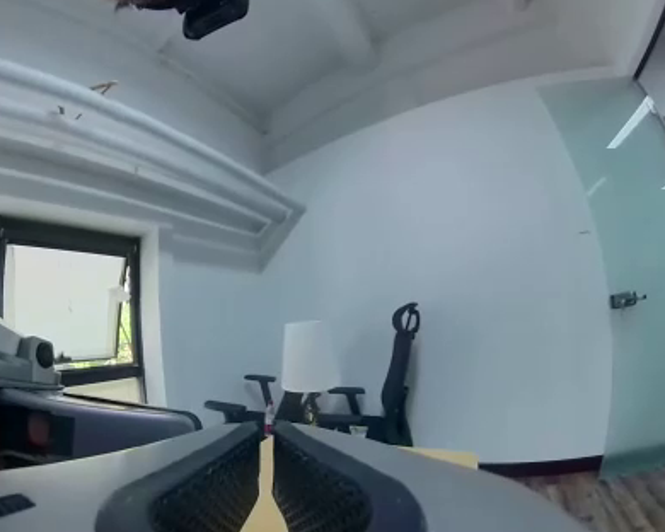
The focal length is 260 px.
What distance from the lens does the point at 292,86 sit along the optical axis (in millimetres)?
2268

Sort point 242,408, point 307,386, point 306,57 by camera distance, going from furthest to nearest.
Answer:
point 306,57 → point 242,408 → point 307,386

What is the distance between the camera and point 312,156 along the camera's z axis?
2122 millimetres

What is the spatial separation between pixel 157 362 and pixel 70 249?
874mm

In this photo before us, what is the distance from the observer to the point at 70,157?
844 millimetres

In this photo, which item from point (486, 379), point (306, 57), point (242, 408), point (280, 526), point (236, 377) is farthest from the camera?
point (306, 57)

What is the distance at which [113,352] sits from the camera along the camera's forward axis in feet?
4.207

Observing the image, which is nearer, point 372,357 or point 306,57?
point 372,357

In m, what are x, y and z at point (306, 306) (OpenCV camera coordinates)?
(-0.194, 0.302, 1.937)

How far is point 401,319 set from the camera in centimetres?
136.6

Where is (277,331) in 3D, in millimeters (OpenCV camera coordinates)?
(-439, 535, 2017)

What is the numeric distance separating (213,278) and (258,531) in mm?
1619

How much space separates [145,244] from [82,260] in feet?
1.394

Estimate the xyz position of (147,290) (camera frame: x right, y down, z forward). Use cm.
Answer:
(-111.3, 13.2, 129.7)

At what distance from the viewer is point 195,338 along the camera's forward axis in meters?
1.443

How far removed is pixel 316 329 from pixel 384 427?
88.6cm

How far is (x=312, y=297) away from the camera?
6.316ft

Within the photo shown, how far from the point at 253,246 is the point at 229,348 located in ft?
2.984

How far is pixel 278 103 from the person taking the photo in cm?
240.9

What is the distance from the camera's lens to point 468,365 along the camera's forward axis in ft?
4.707

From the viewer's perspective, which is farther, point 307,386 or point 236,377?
point 236,377

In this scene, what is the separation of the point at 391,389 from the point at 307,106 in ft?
7.862
